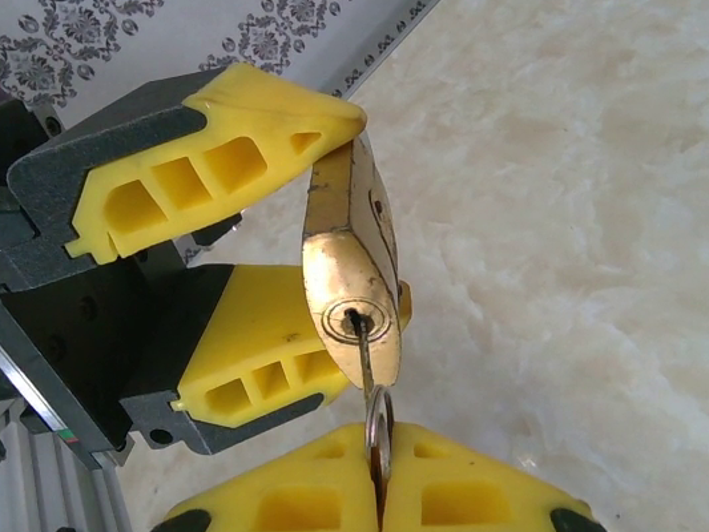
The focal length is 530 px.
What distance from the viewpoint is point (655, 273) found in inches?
11.56

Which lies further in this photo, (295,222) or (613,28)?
(295,222)

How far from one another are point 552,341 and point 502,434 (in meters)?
0.06

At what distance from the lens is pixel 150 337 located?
0.517 ft

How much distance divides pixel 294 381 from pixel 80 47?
0.47 m

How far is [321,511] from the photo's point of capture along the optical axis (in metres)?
0.07

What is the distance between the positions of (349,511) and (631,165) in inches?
13.39

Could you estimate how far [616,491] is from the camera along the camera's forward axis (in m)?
0.25

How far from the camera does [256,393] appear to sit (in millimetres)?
138

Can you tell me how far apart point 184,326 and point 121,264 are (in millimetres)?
26

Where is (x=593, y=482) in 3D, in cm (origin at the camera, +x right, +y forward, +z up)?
(12.1, 25.9, -10.9)

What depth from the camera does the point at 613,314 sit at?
295 millimetres

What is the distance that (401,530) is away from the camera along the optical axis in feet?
0.20

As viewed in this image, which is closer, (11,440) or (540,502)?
(540,502)

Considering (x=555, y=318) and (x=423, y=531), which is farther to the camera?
(x=555, y=318)

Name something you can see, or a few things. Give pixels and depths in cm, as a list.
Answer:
- padlock [351,266]: 10.0 cm
- key [367,358]: 11.2 cm

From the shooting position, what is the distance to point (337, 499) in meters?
0.07

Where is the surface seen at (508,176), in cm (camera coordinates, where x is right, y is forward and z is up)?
(11.5, 38.6, 6.7)
